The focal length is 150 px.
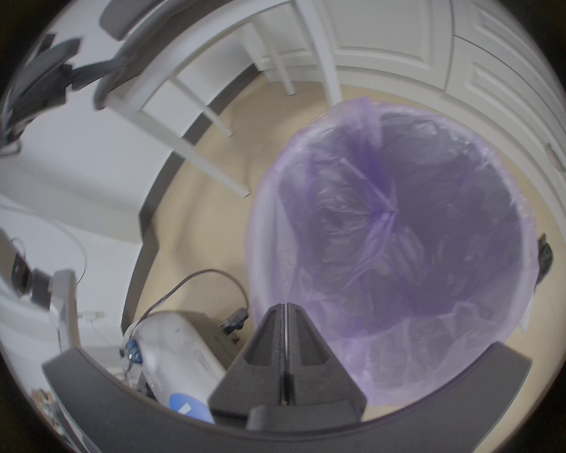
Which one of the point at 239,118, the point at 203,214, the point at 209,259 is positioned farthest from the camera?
the point at 239,118

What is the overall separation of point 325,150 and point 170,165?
93.9cm

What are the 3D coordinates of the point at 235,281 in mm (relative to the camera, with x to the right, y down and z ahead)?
(-131, 153, 403)

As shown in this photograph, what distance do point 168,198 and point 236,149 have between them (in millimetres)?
504

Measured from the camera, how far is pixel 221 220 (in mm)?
485

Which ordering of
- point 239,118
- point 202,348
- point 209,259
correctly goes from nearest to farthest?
point 202,348 < point 209,259 < point 239,118

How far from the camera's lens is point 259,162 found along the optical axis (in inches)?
19.06

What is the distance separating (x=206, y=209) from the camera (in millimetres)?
537

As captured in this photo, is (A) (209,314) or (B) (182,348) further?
(A) (209,314)

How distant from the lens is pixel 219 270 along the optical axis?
43.5 cm

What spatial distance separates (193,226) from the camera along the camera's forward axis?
21.54 inches

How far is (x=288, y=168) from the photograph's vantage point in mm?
130

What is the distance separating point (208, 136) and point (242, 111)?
0.764 feet

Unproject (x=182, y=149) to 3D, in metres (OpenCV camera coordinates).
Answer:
(-0.205, -0.156, 0.257)

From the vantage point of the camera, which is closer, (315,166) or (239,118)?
(315,166)

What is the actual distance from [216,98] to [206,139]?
0.27 metres

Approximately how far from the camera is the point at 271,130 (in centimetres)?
50.9

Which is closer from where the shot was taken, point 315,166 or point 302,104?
point 315,166

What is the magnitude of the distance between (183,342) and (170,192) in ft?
2.79

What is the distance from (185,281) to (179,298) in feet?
0.28

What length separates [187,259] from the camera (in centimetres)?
51.6

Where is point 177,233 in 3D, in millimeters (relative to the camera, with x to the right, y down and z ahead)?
(-464, 29, 591)

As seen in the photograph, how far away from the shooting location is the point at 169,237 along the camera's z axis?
0.62m
